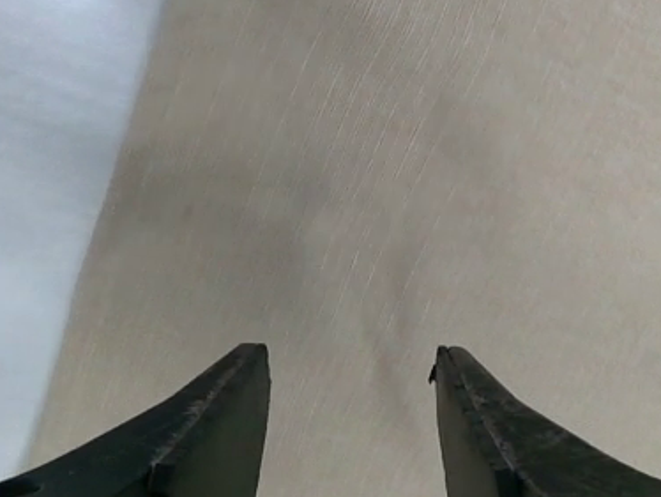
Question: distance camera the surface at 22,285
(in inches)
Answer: The distance from the camera to the surface at 22,285 is 7.0 inches.

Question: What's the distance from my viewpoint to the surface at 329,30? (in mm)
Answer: The depth of the surface at 329,30 is 170 millimeters.

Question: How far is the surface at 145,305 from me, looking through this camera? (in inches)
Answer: Relative to the camera, the surface at 145,305 sits at a depth of 7.3 inches.

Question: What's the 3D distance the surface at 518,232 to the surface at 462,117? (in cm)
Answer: The distance separating the surface at 518,232 and the surface at 462,117 is roughly 3.8 centimeters.

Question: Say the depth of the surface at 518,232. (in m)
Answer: From the lens, the surface at 518,232 is about 0.197 meters away.

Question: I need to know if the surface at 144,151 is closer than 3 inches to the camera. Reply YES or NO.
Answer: NO

